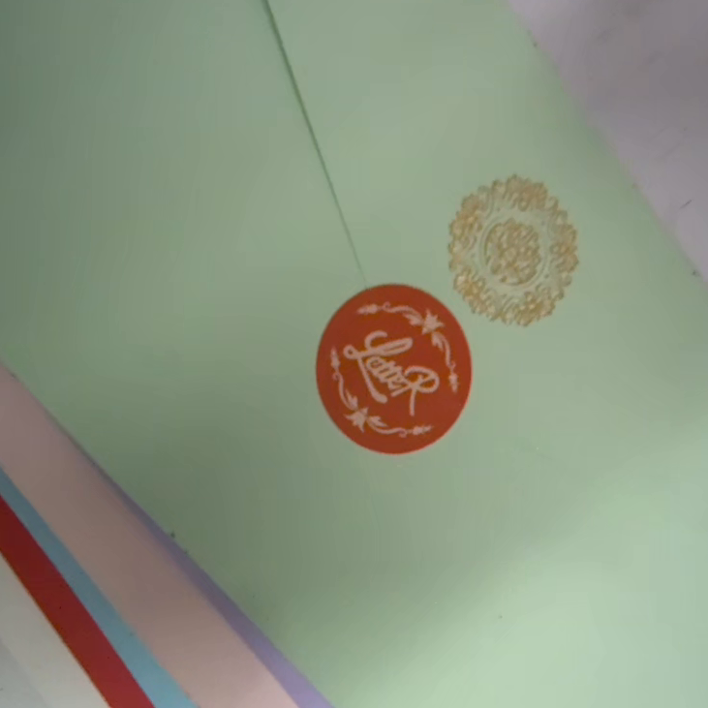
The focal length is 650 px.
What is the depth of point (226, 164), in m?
0.126
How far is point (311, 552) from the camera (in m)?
0.140
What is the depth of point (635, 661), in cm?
14.8
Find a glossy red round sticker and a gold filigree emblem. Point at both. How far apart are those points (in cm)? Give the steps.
Glossy red round sticker: at (394, 370), depth ≈ 13.4 cm
Gold filigree emblem: at (514, 250), depth ≈ 13.2 cm
Difference across the image ≈ 3.3 cm
Depth difference = 13.4 - 13.2 = 0.2 cm
Distance = sqrt(difference across the image^2 + depth difference^2) = sqrt(3.3^2 + 0.2^2) = 3.3 cm
